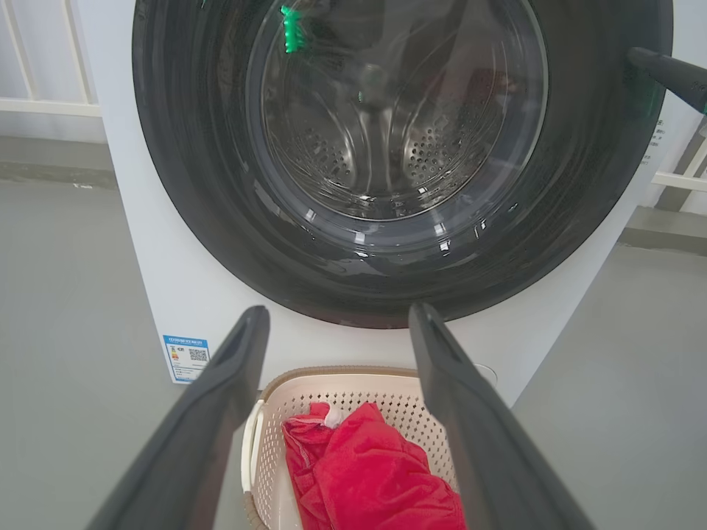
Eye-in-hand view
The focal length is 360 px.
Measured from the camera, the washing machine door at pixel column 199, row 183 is 35.5 cm away.
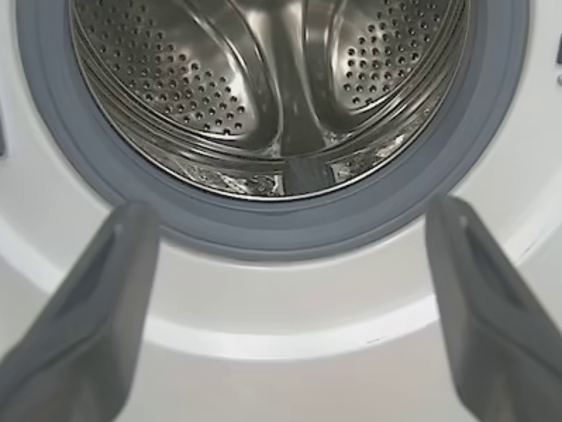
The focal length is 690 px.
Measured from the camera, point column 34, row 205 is 48.2 cm away.
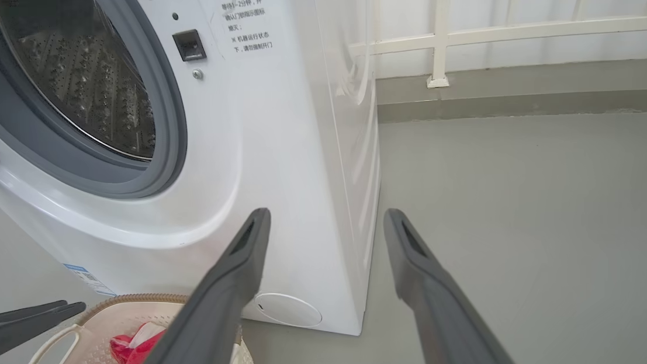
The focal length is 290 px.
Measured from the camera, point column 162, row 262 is 41.0 cm away.
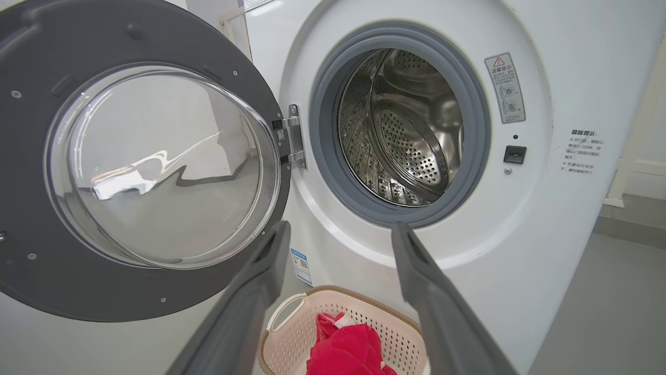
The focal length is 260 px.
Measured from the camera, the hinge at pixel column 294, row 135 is 54.1 cm away.
